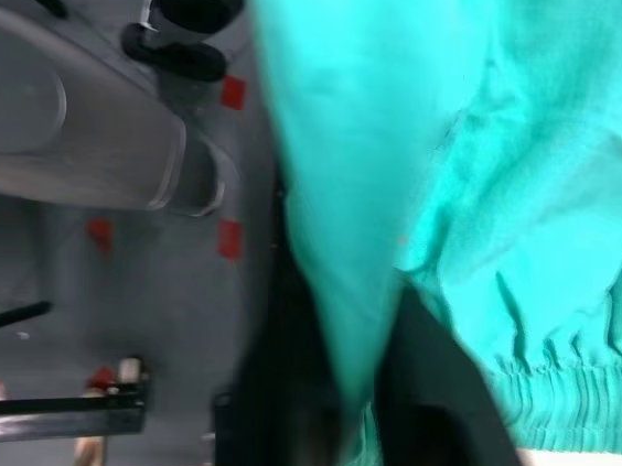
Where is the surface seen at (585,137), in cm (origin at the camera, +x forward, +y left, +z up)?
(9.5, -5.9, 2.1)

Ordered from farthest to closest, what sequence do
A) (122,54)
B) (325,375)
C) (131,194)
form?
(122,54), (131,194), (325,375)

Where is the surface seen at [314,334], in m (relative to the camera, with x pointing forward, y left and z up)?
(0.063, -0.001, -0.015)

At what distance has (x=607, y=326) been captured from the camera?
0.379 feet

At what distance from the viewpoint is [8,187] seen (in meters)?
0.208

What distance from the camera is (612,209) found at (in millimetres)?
108

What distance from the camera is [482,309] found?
0.108 metres

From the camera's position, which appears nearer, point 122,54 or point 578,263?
point 578,263

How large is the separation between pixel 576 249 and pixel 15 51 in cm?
23.0

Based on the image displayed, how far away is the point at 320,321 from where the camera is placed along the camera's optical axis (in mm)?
65

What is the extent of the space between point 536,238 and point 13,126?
215 mm

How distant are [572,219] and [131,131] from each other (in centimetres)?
23.0

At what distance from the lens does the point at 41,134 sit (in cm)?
20.2

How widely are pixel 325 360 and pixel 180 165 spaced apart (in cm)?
28.8

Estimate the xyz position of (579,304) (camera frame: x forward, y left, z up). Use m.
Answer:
(0.113, -0.069, -0.018)

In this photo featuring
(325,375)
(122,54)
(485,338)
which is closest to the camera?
(325,375)

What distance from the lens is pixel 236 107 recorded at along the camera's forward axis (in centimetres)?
75.8

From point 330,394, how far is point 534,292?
2.90 inches

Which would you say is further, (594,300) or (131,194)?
(131,194)

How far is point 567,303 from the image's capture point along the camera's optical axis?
11.2 cm

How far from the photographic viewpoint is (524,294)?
0.111 metres

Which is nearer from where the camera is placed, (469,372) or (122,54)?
(469,372)

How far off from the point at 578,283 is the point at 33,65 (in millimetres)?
231
